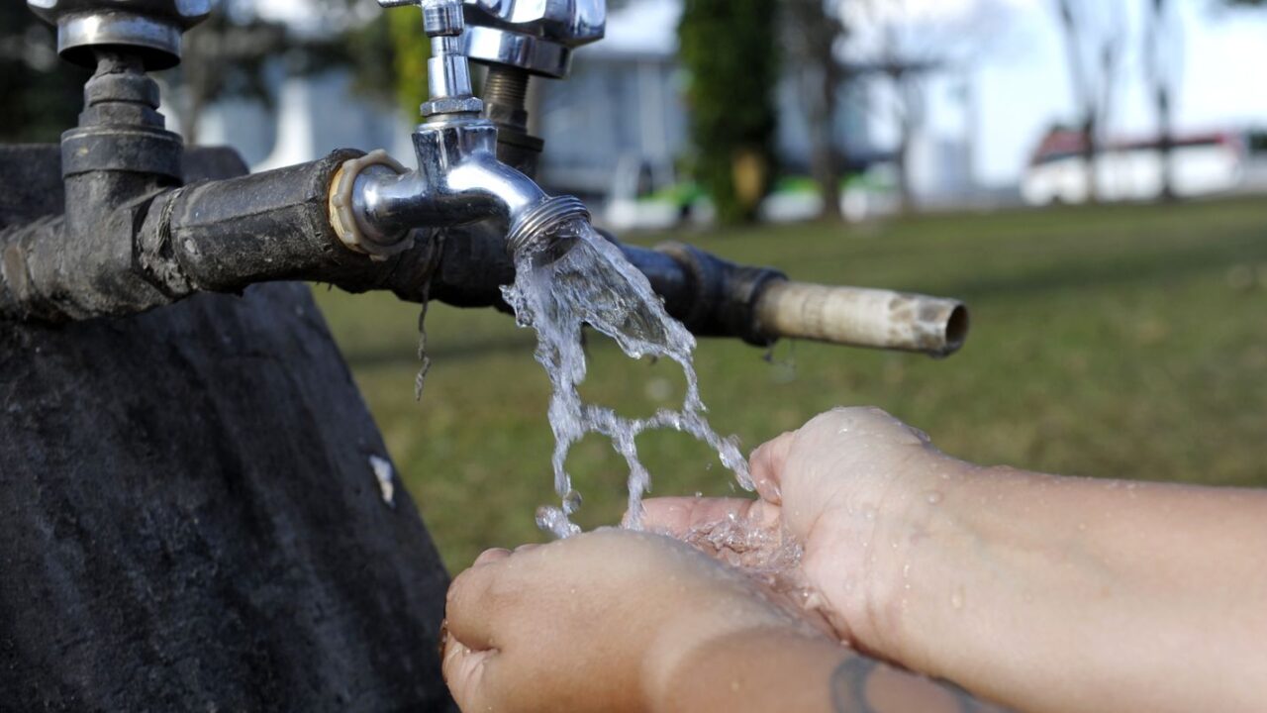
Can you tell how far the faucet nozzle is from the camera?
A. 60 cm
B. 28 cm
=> A
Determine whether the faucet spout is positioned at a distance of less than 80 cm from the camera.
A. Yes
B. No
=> A
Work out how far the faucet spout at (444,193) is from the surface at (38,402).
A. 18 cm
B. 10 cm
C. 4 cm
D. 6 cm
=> A
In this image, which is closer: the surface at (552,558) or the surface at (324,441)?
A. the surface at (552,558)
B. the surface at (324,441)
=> A
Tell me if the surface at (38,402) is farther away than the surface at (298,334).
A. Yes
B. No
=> B
